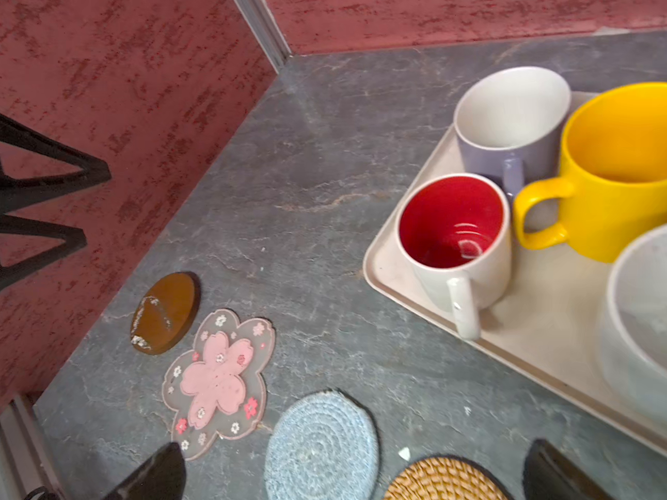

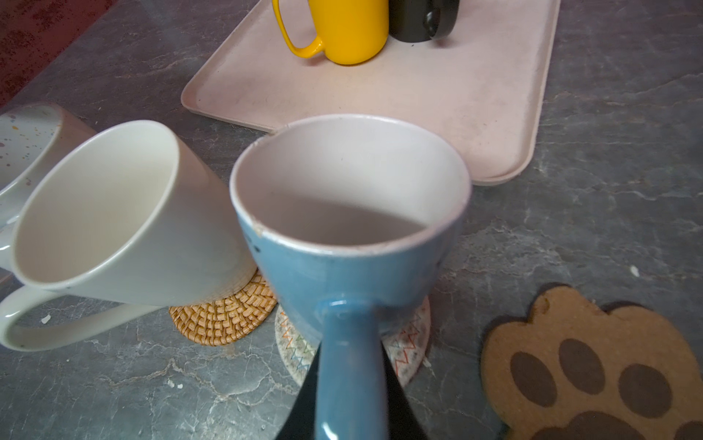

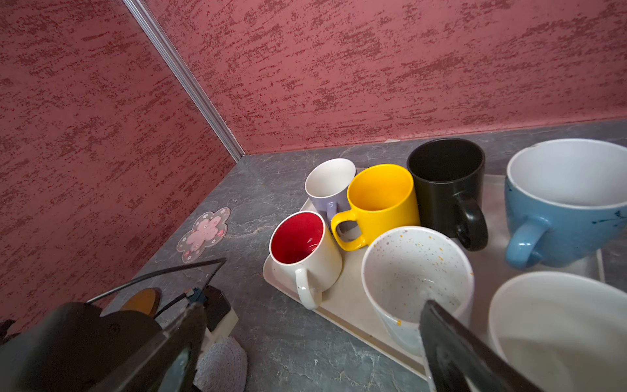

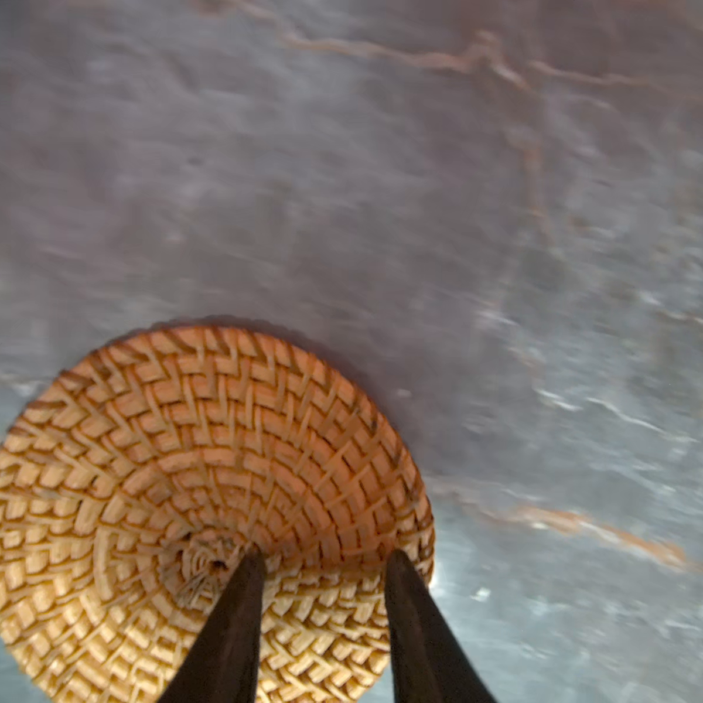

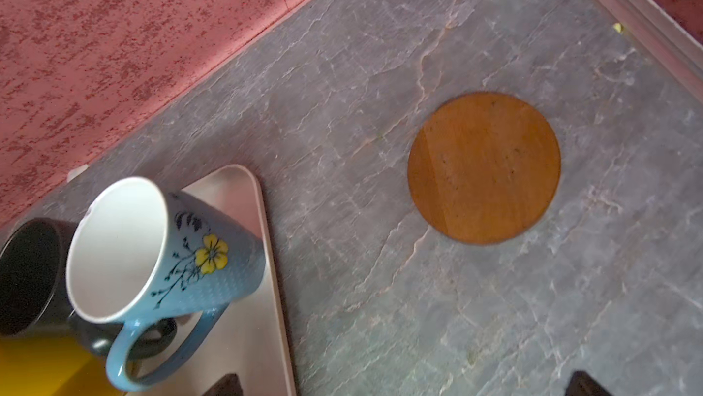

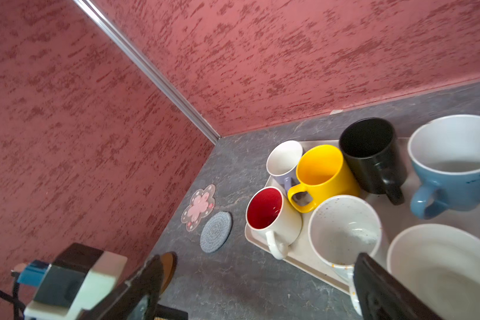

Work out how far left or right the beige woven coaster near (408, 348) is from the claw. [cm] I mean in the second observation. right by 3.9
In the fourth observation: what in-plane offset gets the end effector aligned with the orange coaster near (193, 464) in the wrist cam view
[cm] left by 2.9 / up by 2.6
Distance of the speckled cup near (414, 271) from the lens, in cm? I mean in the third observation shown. 26.3
